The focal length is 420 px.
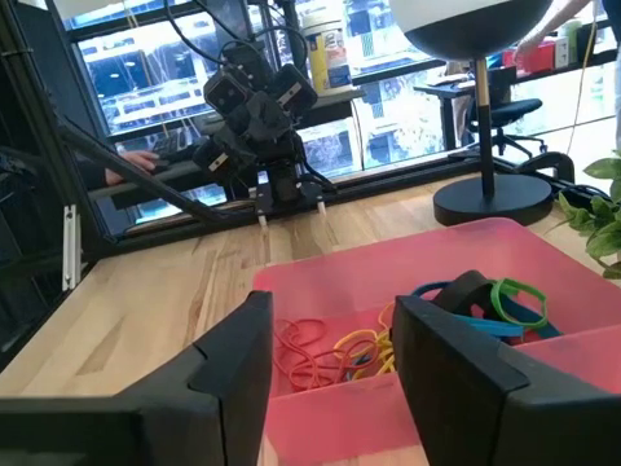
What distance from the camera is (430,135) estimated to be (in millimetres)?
3454

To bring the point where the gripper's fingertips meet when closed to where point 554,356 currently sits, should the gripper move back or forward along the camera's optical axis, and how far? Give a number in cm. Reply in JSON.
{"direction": "forward", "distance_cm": 14.3}

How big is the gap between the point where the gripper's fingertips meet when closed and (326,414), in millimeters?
174

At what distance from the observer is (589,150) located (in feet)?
11.028

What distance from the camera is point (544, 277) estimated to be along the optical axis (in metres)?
0.364

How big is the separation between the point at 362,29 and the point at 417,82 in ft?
1.978

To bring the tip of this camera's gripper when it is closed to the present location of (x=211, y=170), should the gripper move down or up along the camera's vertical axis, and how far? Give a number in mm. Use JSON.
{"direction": "up", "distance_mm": 106}

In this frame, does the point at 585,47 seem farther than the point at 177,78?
No

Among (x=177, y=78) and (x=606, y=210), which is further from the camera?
(x=177, y=78)

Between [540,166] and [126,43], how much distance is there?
3493 mm

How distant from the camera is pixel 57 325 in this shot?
1.786 ft

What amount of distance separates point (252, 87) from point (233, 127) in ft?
0.230

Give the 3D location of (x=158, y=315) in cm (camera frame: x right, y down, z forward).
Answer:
(-19.0, 10.3, 51.7)

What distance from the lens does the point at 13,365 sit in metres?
0.467

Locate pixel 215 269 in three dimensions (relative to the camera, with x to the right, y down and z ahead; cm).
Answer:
(-14.0, 5.4, 61.3)

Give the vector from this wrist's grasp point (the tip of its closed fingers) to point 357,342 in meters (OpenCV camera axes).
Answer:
(0.036, 0.082, 0.281)

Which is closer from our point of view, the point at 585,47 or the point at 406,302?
the point at 406,302

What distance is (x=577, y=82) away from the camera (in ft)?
11.424

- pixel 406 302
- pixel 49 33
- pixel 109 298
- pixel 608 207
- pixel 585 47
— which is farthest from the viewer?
pixel 49 33

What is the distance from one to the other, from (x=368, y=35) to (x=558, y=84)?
5.302ft

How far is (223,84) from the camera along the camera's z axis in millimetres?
556

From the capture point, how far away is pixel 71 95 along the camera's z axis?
3.245m

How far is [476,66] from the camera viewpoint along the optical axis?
53.9 centimetres

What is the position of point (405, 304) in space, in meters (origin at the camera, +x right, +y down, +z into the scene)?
(0.021, 0.016, 0.096)

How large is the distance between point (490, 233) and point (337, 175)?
474 millimetres

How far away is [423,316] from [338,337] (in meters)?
0.325

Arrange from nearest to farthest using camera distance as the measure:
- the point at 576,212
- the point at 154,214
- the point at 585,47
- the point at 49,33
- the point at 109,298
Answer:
the point at 576,212 → the point at 109,298 → the point at 154,214 → the point at 585,47 → the point at 49,33
